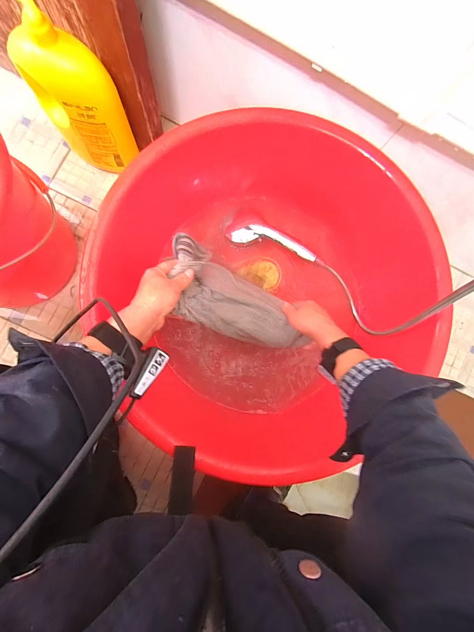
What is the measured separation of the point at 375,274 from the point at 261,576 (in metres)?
0.561

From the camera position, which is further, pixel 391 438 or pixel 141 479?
pixel 141 479

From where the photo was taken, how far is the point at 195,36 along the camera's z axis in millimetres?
437

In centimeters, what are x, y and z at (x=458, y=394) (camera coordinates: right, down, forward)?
(55.9, 19.8, 66.7)

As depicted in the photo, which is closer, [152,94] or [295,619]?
[295,619]

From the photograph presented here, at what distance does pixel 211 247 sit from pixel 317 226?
25.4 cm

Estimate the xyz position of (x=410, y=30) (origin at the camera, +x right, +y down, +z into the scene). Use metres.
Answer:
(0.208, -0.341, 0.316)

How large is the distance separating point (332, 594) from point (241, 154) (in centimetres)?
61.6

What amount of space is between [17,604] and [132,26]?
23.26 inches

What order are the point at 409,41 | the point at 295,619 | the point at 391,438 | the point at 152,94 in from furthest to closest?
the point at 152,94 > the point at 409,41 > the point at 391,438 > the point at 295,619

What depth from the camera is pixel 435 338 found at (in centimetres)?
45.5

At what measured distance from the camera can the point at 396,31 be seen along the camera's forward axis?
325 mm

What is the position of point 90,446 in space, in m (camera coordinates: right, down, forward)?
(-0.083, 0.074, 0.150)

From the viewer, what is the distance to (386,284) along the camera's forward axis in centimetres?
56.4

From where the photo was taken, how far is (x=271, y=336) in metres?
0.498

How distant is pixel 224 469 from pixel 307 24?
64.2 cm

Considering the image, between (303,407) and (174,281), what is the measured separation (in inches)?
15.59

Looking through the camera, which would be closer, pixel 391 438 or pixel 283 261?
pixel 391 438

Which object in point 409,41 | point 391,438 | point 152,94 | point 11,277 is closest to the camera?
point 391,438

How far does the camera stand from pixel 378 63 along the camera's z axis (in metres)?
0.351

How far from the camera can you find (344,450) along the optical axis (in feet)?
1.114

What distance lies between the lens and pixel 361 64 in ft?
1.184

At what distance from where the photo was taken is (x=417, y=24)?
12.19 inches
